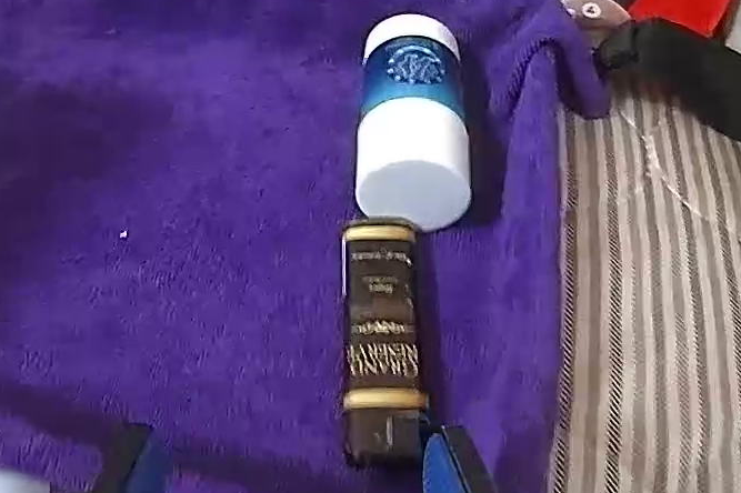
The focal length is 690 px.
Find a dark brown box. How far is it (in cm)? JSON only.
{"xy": [383, 348], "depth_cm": 19.0}
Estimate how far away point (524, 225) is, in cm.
19.0
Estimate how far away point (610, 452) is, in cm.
18.0
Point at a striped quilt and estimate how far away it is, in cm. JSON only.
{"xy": [703, 359], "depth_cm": 19.4}
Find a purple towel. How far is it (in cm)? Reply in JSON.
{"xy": [148, 225], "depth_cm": 23.2}
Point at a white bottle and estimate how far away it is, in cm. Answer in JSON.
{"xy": [414, 126], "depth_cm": 20.4}
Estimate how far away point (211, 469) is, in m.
0.18
